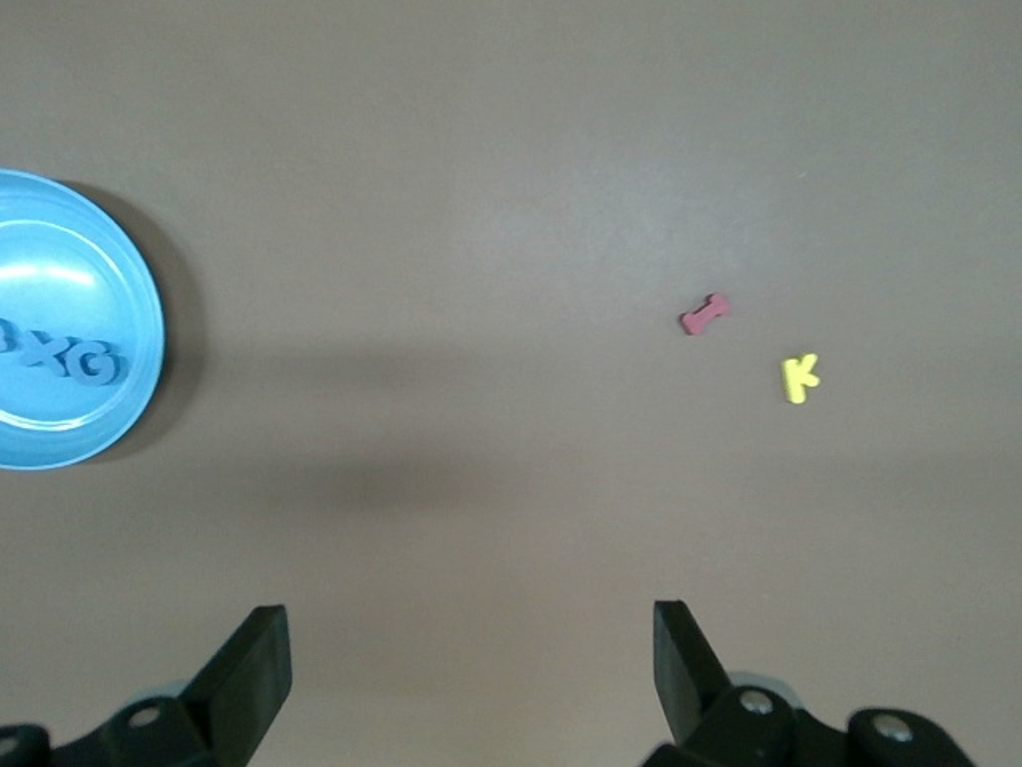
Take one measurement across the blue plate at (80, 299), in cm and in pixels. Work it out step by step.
True size ≈ 17.4 cm
Edges: (82, 197), (82, 459)
Size in the image = 459 - 197 = 262 px
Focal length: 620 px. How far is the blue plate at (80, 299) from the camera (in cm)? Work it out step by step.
Depth = focal length × true size / size in the image = 620 × 17.4 / 262 = 41.2 cm
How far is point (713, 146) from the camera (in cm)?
41.8
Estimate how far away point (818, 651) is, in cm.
47.9
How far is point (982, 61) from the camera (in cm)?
41.2
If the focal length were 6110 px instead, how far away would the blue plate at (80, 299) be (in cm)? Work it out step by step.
Depth = focal length × true size / size in the image = 6110 × 17.4 / 262 = 405.8 cm
